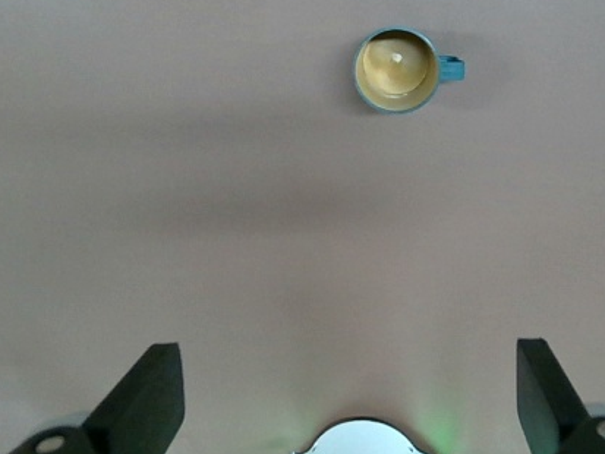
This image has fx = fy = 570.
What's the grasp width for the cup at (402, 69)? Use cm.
9.2 cm, roughly.
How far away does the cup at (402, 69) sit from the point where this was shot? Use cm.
Close to 61.6 cm.
